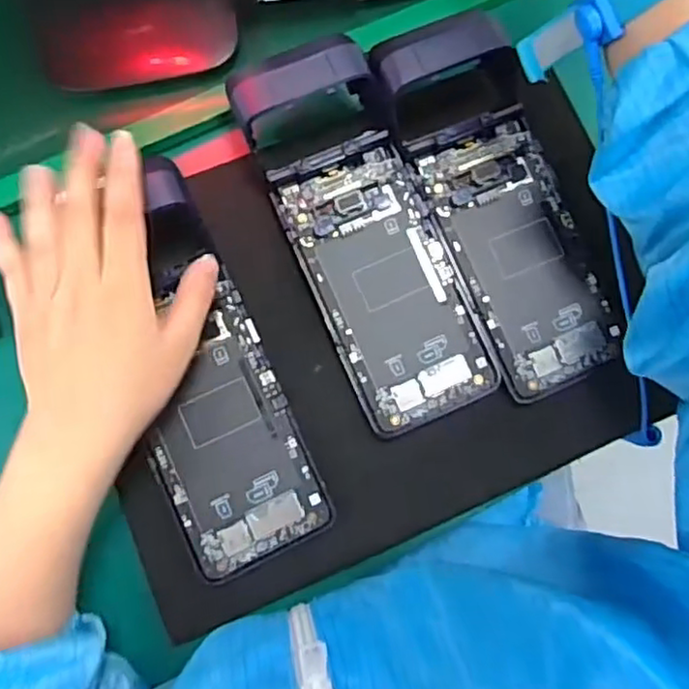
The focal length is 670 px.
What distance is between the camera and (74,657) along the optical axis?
12.45 inches

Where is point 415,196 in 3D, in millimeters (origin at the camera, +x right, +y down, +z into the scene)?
(43, -88, 393)

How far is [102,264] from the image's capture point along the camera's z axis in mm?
318

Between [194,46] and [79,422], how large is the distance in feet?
0.777

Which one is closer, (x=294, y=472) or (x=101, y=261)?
(x=101, y=261)

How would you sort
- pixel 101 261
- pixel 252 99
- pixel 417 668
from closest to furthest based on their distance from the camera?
pixel 417 668 → pixel 101 261 → pixel 252 99

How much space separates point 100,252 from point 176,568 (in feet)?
0.573

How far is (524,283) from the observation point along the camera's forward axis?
1.273 ft

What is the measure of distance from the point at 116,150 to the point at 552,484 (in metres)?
0.427

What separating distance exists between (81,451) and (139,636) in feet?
0.412

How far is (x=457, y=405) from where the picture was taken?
1.250 feet

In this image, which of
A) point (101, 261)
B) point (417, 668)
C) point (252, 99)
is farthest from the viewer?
point (252, 99)

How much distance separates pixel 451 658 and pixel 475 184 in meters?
0.253

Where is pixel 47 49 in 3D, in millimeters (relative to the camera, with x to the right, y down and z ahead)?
(-177, -177, 405)

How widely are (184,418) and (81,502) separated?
0.074m

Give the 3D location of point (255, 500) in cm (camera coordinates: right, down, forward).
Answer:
(-4.7, 8.4, 37.2)

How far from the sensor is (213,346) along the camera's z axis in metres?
0.384

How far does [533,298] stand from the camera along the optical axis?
0.387 m

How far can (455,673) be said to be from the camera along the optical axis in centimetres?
26.6

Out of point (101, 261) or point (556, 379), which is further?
point (556, 379)

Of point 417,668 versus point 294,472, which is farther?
point 294,472

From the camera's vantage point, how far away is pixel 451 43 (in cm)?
36.8

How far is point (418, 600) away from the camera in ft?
1.003
